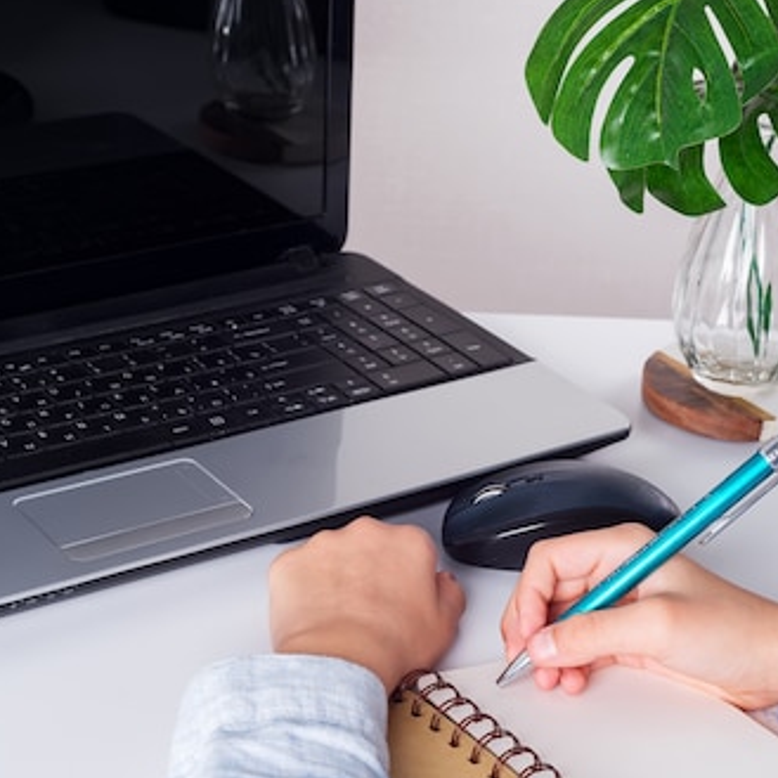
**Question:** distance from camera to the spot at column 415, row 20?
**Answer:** 168.0 centimeters

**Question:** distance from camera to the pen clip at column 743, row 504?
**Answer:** 106.4 centimeters

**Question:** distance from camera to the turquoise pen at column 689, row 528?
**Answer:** 104.5 centimeters

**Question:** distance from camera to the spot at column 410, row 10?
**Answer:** 167.6 centimeters

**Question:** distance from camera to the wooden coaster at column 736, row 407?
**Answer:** 123.9 centimeters

